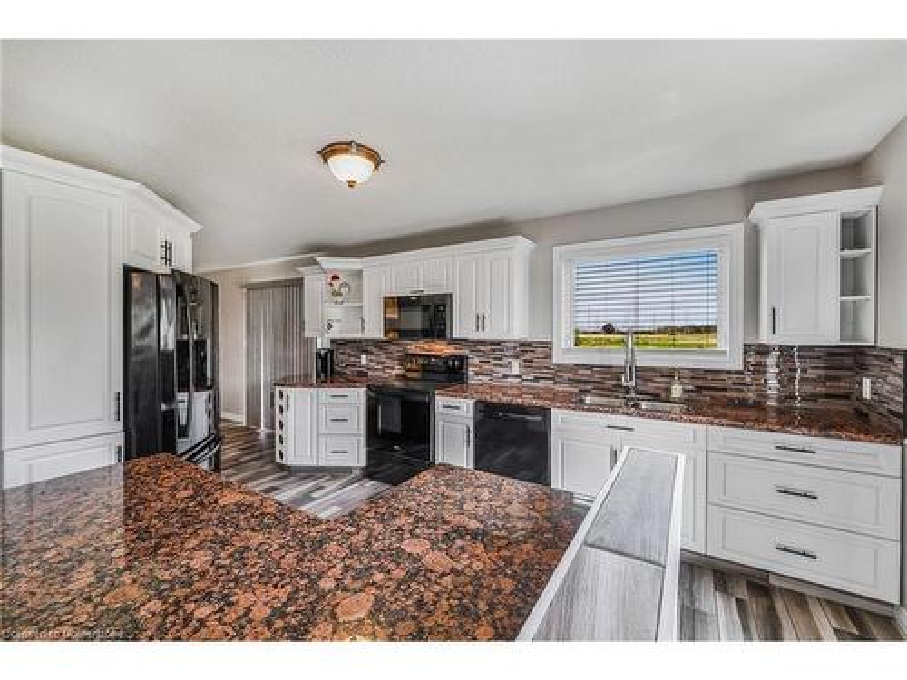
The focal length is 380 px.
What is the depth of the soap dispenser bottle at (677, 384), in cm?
272.5
